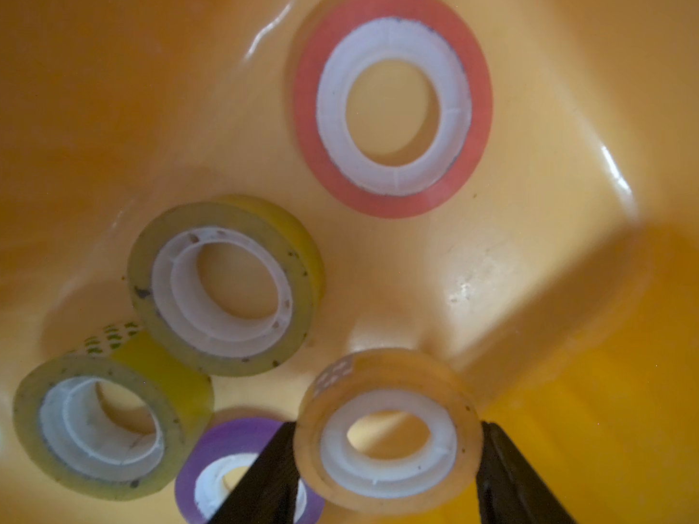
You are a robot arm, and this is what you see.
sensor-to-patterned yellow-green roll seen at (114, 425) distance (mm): 121
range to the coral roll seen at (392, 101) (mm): 92
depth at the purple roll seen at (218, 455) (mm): 117
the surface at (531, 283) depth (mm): 105
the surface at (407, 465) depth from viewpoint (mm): 96
